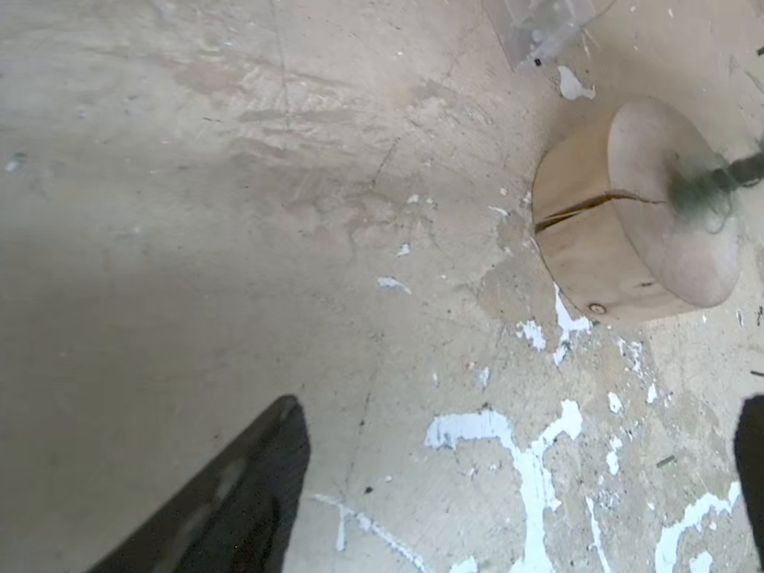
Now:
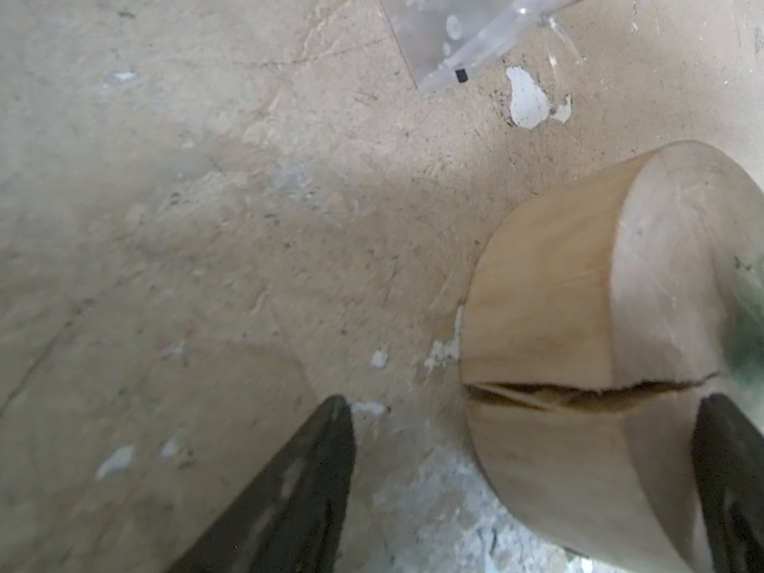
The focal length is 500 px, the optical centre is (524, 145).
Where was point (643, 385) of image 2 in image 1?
[626, 195]
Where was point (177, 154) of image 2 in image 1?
[420, 87]
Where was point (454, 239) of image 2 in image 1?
[534, 147]
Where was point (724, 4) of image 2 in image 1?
[703, 38]
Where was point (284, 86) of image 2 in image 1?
[456, 63]
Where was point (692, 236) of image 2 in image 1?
[657, 133]
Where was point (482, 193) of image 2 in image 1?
[547, 128]
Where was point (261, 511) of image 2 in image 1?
on the gripper
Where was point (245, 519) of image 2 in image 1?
on the gripper
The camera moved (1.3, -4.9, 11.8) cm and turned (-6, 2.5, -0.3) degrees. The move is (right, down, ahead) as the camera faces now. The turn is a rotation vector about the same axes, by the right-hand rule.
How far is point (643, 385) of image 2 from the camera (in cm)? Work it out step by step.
Match in image 1: (626, 195)
Lens distortion: small, but non-square pixels can throw off triangulation
Depth by eye ≈ 9.7 cm
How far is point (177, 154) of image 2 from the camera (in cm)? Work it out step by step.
Match in image 1: (420, 87)
Lens distortion: small
Corrected for the turn = (420, 87) rotated by (6, -2.5, 0.3) degrees = (395, 32)
Disparity in x = 395 - 177 = 218 px
Pixels from centre = 395 - 524 = -129 px
Depth = (focal length * move right - pixels from centre * move ahead) / disparity = (500 * 1.3 - (-129) * 11.8) / 218 = (650 - (-1522.2)) / 218 = 2172.2 / 218 = 10.0 cm
